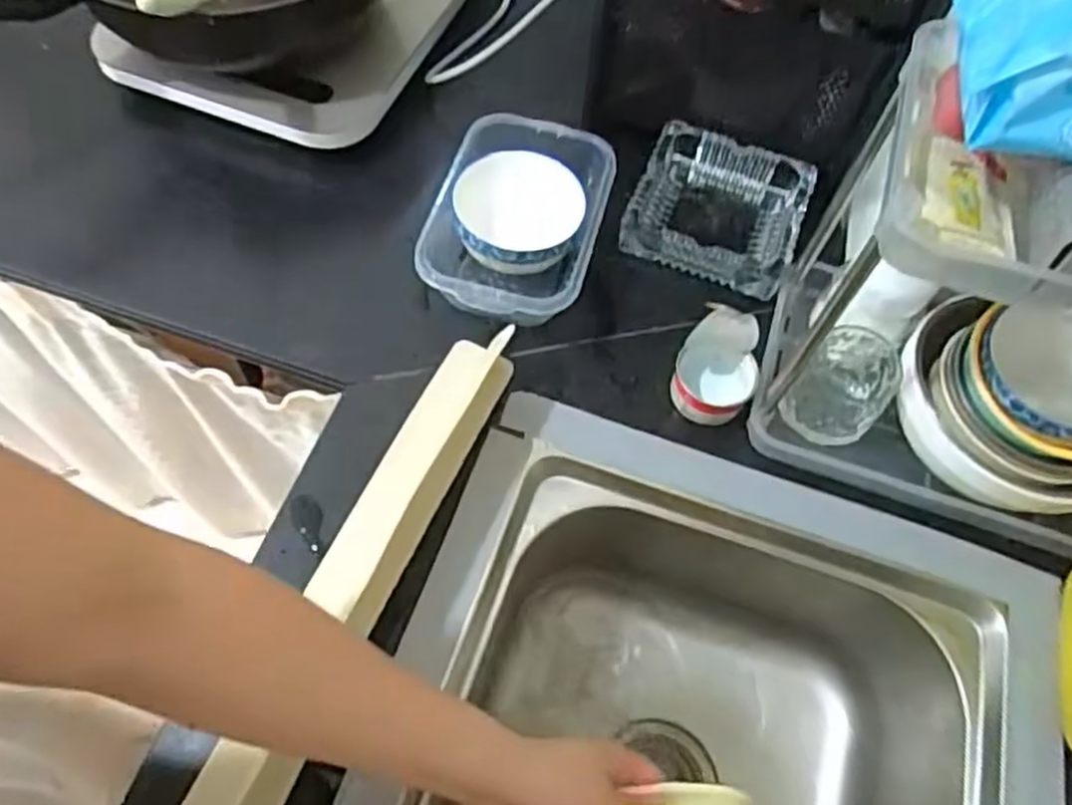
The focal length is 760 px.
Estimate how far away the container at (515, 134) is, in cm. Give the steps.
Opposite edges: (542, 120), (483, 316)
Real size ≈ 17.9 cm
Apparent size = sqrt((542 - 483)^2 + (316 - 120)^2) = 205 px
Distance = focal length * real size / apparent size = 760 * 17.9 / 205 = 66.4 cm
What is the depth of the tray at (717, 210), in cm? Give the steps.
Opposite edges: (638, 181), (798, 238)
Real size ≈ 15.4 cm
Apparent size = sqrt((798 - 638)^2 + (238 - 181)^2) = 170 px
Distance = focal length * real size / apparent size = 760 * 15.4 / 170 = 68.8 cm
